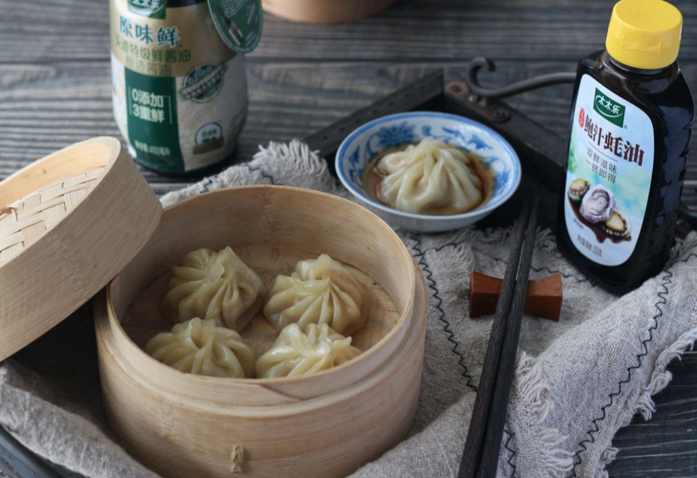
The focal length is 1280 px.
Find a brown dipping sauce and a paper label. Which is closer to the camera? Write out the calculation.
Brown dipping sauce: at (434, 211), depth ≈ 71.3 cm
Paper label: at (608, 174), depth ≈ 64.4 cm
Depths: 64.4 < 71.3
Answer: paper label
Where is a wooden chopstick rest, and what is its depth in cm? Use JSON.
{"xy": [534, 295], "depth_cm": 65.0}
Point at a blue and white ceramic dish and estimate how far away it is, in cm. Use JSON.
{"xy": [414, 132], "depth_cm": 75.5}
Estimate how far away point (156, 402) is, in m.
0.541
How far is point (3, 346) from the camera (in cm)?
56.2
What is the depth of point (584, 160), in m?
0.655
